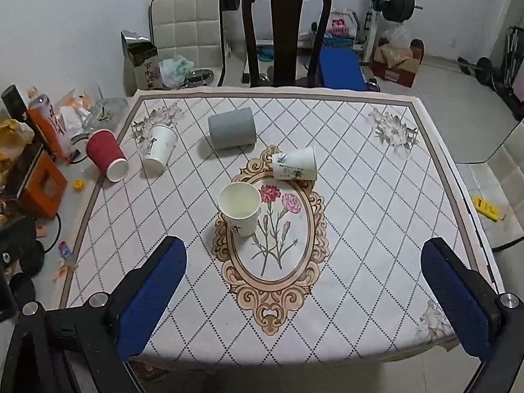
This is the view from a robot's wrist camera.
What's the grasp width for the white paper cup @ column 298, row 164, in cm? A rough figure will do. 6 centimeters or so.
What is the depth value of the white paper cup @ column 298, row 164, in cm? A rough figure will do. About 55 centimeters.
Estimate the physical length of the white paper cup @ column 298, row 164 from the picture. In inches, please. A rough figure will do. I'd guess 3 inches.
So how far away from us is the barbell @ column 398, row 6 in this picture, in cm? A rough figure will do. Depth: 176 centimeters.
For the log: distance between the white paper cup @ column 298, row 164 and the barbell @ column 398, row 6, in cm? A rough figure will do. Somewhere around 179 centimeters.
